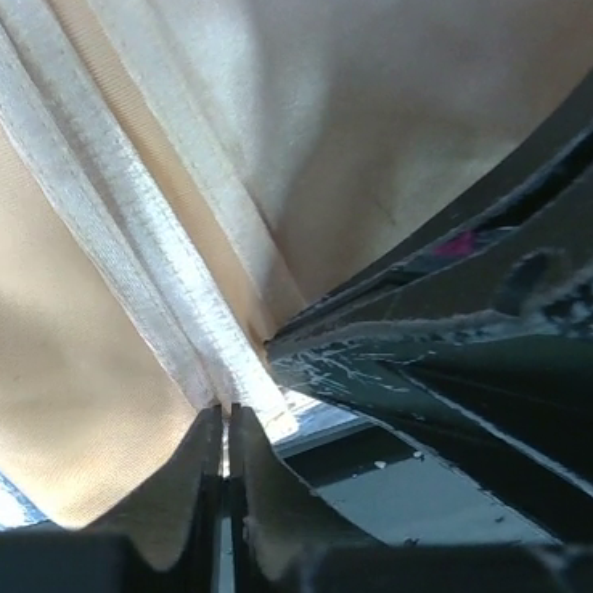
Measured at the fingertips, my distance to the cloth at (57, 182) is 7 cm.
